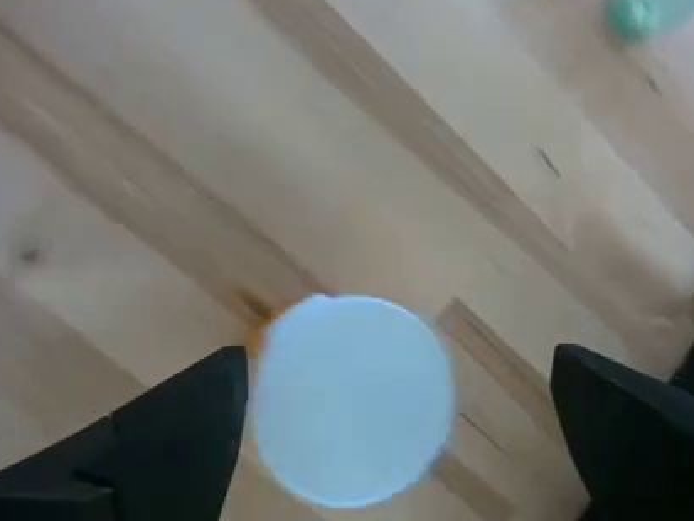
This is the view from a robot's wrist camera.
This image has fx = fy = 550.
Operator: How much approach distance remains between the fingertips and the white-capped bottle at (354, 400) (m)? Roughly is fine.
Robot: 0.02
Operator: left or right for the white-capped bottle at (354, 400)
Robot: left
